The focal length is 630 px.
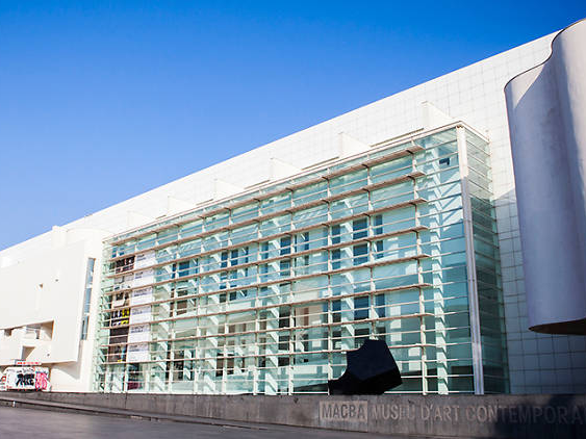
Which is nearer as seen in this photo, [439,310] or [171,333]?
[439,310]

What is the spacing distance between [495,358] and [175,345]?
22973mm

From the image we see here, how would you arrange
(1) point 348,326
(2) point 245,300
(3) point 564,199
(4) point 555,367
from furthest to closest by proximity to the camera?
(2) point 245,300 > (1) point 348,326 > (4) point 555,367 > (3) point 564,199

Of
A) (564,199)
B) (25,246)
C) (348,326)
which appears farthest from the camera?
(25,246)

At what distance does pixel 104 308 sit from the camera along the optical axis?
169ft

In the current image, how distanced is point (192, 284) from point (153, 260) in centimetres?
567

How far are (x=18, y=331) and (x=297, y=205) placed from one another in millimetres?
36315

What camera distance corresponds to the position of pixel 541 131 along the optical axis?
2305cm

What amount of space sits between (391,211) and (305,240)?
623cm

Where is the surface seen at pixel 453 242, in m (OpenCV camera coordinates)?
(7.40, 1.08, 29.25)

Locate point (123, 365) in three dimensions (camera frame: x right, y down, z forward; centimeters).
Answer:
(-1273, 1097, 4750)

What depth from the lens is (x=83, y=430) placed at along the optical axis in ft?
53.2

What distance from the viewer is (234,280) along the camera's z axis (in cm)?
4027

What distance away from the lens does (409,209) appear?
1243 inches

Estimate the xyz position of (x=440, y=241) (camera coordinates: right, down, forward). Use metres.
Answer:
(6.93, 1.05, 29.74)

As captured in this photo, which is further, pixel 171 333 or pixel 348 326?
pixel 171 333

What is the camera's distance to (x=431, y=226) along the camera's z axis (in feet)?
99.8

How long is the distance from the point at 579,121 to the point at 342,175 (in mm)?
15989

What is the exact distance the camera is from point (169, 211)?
158ft

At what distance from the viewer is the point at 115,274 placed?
50.9m

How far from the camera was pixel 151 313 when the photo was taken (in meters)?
46.0

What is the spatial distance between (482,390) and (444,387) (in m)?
1.76
